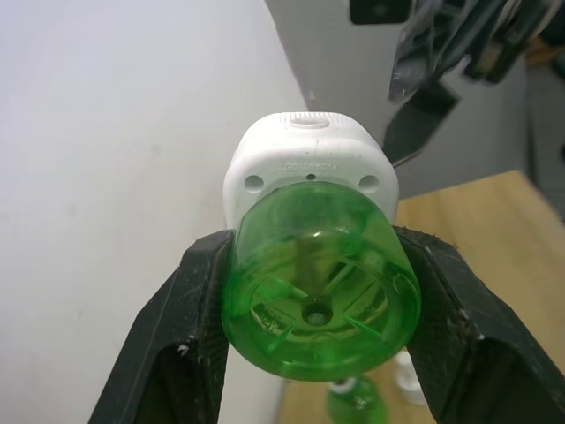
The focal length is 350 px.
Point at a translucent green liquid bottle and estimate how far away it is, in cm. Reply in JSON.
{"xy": [322, 291], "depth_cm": 7.2}
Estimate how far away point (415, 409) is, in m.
0.26
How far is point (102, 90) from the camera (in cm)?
22.3
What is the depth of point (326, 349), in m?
0.08
